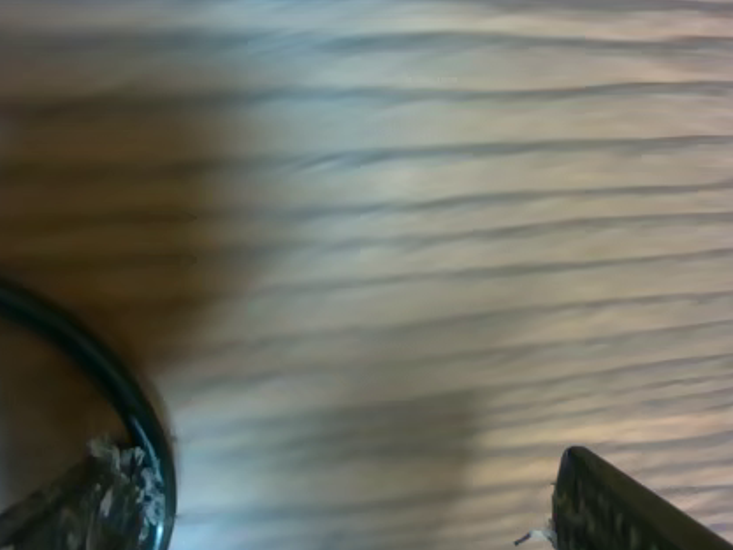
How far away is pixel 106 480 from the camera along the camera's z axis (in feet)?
0.258

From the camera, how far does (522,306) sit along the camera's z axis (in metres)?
0.120

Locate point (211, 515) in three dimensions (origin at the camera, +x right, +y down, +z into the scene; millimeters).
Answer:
(-29, 45, 106)

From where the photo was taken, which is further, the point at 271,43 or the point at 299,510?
the point at 299,510

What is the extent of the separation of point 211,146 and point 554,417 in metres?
0.094

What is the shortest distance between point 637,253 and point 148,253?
102 millimetres

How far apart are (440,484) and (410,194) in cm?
6.3

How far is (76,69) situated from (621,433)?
0.447ft

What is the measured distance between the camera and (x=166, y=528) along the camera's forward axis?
102 millimetres

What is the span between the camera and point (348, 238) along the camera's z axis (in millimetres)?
103

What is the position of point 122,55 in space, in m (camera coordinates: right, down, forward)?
(-0.037, -0.033, 0.084)

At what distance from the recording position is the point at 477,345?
0.387ft

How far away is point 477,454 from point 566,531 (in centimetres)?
3.3

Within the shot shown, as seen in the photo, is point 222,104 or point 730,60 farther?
point 730,60

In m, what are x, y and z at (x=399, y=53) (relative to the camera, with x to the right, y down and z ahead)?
(0.006, -0.038, 0.098)

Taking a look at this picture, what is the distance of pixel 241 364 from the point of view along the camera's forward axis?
10.1cm

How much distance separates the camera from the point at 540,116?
111 mm

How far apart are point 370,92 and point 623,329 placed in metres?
0.080

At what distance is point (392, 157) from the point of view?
102mm

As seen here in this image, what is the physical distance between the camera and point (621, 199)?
0.401ft

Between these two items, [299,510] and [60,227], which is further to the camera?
[299,510]
